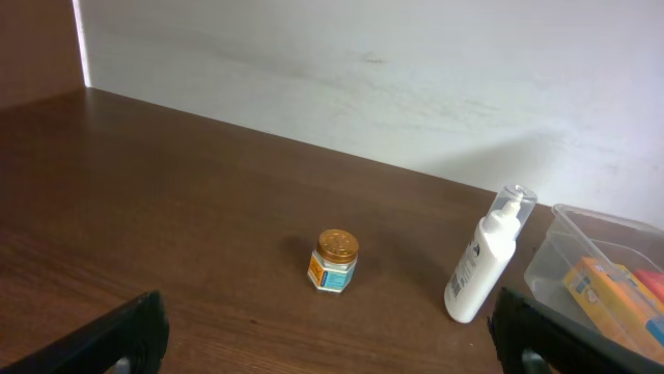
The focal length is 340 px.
Would a 2 centimeters slot accommodate the small gold-lidded jar seen at (333, 263) widthwise? (yes/no)
No.

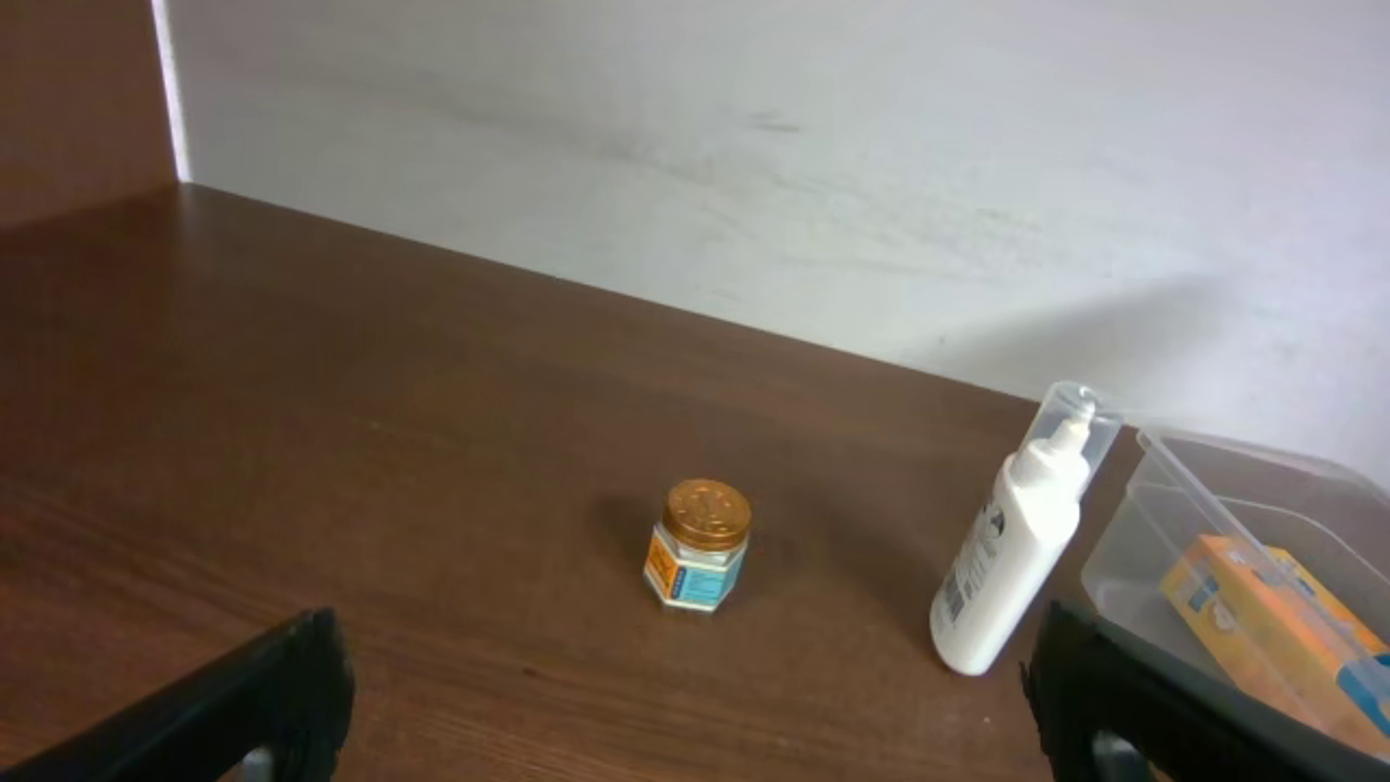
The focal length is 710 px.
Would a 6.1 centimeters slot accommodate the white bottle seen at (1030, 513) widthwise? (yes/no)
Yes.

